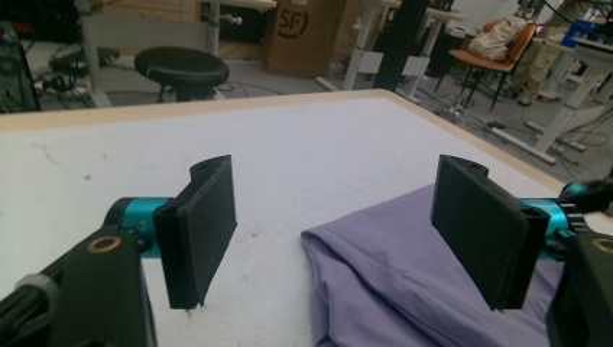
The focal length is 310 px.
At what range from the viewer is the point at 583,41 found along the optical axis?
993 millimetres

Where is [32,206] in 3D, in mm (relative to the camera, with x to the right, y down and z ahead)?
(-199, 24, 226)

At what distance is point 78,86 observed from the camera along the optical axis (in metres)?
1.644

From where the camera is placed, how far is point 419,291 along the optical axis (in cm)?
23.7

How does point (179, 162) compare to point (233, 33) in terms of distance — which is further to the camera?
point (233, 33)

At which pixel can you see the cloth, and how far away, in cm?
[404, 282], 24.1 cm

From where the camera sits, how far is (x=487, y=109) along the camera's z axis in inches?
121.90

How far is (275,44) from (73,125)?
2322 millimetres

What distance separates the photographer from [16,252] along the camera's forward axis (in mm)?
195

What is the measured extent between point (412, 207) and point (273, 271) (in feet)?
0.564

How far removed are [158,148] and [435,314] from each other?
0.948ft

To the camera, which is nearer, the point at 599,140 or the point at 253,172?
the point at 253,172

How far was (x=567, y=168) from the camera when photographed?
228.6cm

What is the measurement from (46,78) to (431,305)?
2.086 metres

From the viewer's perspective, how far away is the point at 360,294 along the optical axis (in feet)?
0.737

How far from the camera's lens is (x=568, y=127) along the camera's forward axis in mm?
2313

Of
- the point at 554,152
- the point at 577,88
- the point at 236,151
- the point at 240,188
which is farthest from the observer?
the point at 554,152

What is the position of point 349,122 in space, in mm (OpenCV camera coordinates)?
(65, -78, 481)
